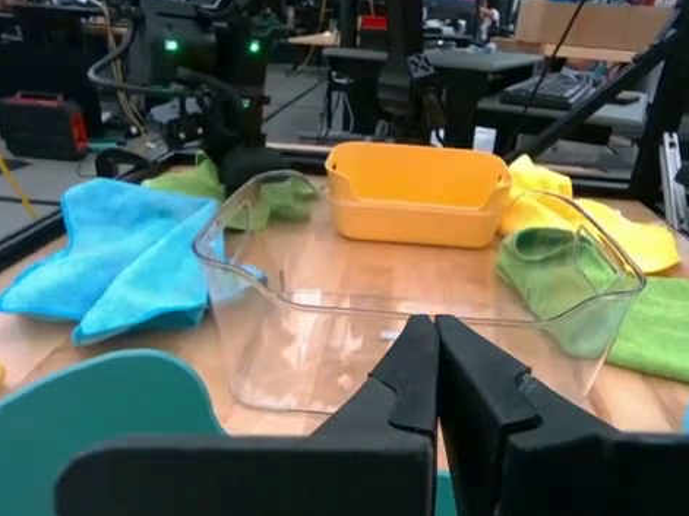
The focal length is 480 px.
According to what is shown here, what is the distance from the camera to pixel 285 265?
0.48 meters

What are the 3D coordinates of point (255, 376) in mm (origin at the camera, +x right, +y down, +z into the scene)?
(-55, 75, 303)

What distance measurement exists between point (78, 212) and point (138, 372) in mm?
376

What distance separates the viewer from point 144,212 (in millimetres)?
478

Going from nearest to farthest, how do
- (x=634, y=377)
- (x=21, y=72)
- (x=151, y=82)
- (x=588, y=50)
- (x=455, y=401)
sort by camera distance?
1. (x=455, y=401)
2. (x=634, y=377)
3. (x=151, y=82)
4. (x=588, y=50)
5. (x=21, y=72)

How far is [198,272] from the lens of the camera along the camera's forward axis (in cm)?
41.4

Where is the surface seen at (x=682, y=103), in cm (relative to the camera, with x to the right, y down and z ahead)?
(47.6, -21.9, 62.3)

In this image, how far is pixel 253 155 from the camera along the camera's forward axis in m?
0.55

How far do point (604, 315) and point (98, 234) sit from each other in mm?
451

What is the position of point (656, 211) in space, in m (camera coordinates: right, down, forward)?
(0.459, -0.069, 0.656)

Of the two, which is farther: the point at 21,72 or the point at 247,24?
the point at 21,72

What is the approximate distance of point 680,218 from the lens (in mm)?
604

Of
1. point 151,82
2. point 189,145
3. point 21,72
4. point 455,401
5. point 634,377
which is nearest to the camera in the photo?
point 455,401

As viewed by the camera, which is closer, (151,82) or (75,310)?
(75,310)

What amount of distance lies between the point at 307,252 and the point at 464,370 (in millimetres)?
436

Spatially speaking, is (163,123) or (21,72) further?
(21,72)

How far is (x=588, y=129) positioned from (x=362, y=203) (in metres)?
0.71

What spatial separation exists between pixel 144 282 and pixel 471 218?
0.32 meters

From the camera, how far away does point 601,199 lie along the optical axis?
69.1 cm

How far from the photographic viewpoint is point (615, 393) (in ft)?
1.06

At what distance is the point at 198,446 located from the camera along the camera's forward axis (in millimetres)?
36

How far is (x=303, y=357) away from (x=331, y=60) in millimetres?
1140

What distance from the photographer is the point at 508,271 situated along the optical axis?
1.404 feet
